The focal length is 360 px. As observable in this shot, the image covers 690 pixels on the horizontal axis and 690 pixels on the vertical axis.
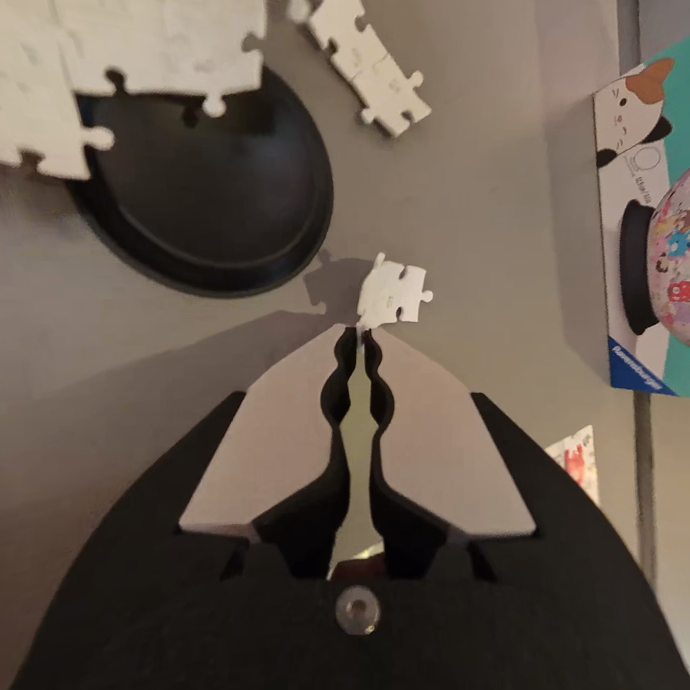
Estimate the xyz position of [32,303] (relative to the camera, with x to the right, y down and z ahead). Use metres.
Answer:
(-0.096, -0.012, 0.118)

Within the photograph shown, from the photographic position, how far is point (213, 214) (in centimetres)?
12.8

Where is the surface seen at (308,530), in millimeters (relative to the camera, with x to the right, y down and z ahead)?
(-7, 36, 68)

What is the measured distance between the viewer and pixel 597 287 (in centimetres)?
23.4

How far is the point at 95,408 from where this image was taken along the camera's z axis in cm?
12.5

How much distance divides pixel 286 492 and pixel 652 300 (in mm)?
254

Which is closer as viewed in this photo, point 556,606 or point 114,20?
point 556,606

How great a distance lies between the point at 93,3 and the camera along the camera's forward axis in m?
0.109

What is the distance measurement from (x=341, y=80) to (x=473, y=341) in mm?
135

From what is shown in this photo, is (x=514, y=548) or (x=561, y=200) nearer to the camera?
(x=514, y=548)

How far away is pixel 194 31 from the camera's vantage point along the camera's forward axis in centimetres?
11.7

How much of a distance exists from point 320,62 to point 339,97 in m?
0.014

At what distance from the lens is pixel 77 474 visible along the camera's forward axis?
12.3 centimetres

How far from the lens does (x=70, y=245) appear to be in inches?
4.78

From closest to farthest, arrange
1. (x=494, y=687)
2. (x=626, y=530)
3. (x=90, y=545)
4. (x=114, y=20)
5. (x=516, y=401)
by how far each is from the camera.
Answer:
1. (x=494, y=687)
2. (x=90, y=545)
3. (x=114, y=20)
4. (x=516, y=401)
5. (x=626, y=530)

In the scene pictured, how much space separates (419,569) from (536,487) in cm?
10.3

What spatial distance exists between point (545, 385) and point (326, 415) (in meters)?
0.183

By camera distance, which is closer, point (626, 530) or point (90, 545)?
point (90, 545)

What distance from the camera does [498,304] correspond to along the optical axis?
19.9 cm

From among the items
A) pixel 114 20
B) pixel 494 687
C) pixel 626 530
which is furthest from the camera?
pixel 626 530

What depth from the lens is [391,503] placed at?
0.067 metres

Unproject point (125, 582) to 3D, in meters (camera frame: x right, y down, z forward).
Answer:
(-0.033, 0.037, 0.055)

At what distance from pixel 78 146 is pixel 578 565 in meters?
0.151
